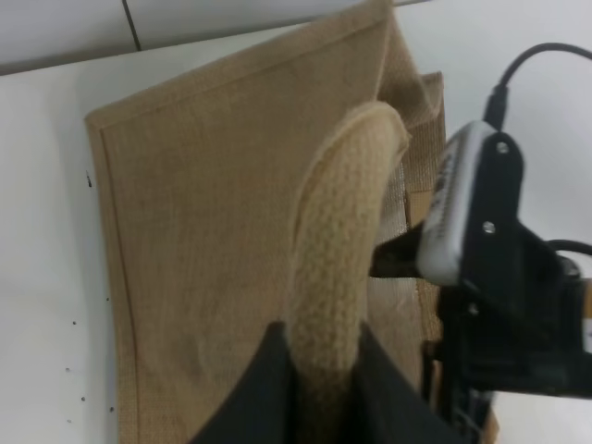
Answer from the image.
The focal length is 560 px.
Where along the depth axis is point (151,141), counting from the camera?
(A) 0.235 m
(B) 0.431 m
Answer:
B
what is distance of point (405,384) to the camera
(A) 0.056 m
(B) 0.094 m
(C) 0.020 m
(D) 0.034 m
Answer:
B
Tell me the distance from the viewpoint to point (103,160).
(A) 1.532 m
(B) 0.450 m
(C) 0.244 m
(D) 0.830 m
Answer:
B
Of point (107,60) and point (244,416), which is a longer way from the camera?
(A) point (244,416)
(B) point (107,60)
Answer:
B
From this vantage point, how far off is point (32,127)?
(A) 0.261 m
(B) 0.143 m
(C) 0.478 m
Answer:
C
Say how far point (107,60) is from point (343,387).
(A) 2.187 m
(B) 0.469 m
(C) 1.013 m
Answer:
B
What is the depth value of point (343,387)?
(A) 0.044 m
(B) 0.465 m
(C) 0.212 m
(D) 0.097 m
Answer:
D
